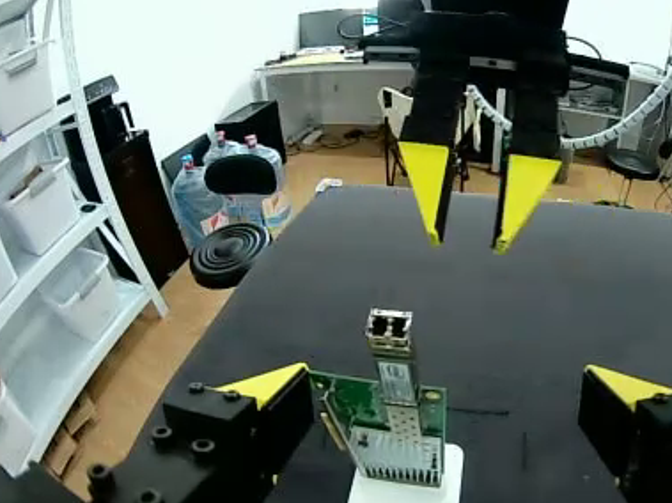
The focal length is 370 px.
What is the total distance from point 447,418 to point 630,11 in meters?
2.952

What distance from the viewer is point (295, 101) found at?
9.982 feet

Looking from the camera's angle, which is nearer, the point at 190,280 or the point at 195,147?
the point at 190,280

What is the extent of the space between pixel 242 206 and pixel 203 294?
1.593ft

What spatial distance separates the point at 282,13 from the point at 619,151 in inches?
105.85

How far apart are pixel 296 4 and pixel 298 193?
1751 millimetres

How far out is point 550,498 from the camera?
0.197 metres

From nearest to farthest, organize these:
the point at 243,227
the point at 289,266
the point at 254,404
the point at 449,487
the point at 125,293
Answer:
1. the point at 254,404
2. the point at 449,487
3. the point at 289,266
4. the point at 243,227
5. the point at 125,293

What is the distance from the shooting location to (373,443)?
19.2 centimetres

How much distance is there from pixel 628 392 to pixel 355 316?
334 mm

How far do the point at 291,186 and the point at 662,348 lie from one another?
2380 mm

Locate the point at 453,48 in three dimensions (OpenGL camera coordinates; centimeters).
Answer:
(5.0, 9.7, -15.2)

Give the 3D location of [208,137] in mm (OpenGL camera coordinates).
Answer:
(-882, 721, -2301)

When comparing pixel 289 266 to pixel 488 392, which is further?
pixel 289 266

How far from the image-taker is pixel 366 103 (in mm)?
3012

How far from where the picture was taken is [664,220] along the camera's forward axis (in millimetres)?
409

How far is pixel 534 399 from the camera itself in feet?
0.887

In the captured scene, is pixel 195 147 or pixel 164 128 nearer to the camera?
pixel 164 128

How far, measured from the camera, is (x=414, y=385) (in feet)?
0.483

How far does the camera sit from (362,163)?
8.692ft

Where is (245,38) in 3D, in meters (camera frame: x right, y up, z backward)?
(-0.762, 1.505, -2.367)

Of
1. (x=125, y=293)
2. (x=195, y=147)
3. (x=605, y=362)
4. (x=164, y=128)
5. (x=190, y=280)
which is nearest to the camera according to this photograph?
(x=605, y=362)

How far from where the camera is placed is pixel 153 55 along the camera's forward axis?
177.4 centimetres
